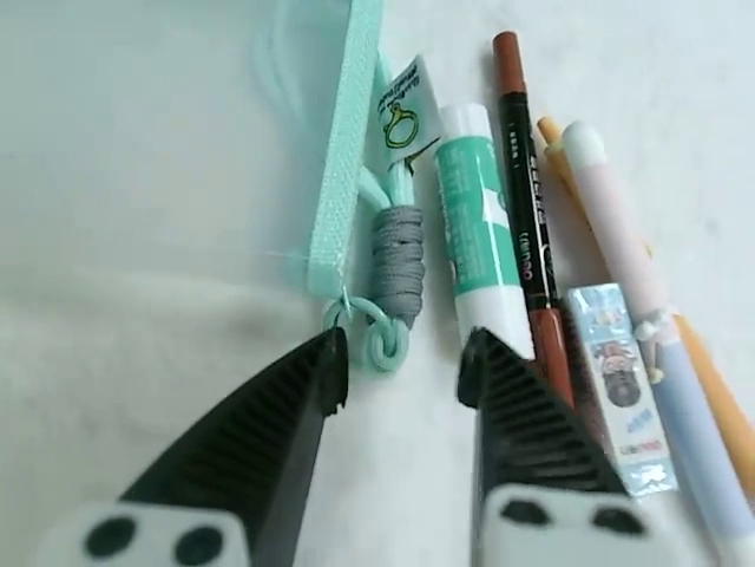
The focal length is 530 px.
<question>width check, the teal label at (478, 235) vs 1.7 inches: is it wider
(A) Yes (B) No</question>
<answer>B</answer>
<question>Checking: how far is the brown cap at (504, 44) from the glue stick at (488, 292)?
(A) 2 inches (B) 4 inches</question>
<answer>B</answer>
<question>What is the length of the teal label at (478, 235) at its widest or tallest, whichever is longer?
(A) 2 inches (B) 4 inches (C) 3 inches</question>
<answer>A</answer>
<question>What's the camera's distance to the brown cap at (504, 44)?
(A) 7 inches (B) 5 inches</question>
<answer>A</answer>
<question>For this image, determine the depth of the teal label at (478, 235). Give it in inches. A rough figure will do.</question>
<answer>6 inches.</answer>
